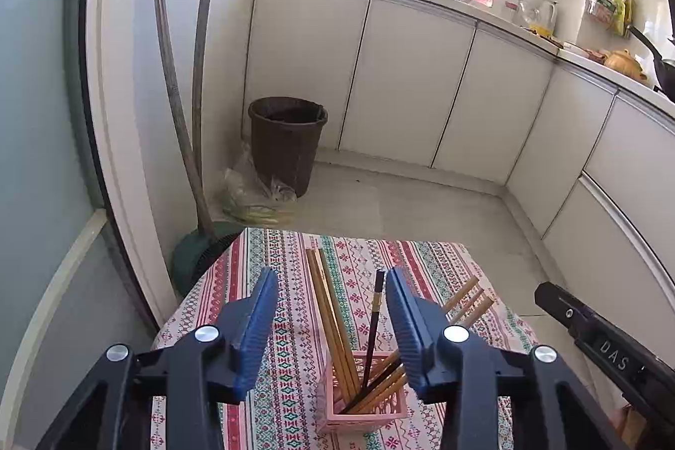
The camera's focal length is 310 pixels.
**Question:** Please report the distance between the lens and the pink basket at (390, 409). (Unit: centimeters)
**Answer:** ~25.6 cm.

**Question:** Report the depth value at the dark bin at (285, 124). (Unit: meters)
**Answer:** ~0.867 m.

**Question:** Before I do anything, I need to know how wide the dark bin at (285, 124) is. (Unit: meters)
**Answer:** ~0.215 m.

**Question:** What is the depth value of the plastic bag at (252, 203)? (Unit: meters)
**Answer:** ~0.973 m.

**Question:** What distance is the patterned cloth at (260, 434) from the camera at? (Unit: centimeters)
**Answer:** ~27.0 cm.

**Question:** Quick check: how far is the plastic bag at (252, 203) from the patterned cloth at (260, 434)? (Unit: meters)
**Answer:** ~0.769 m.

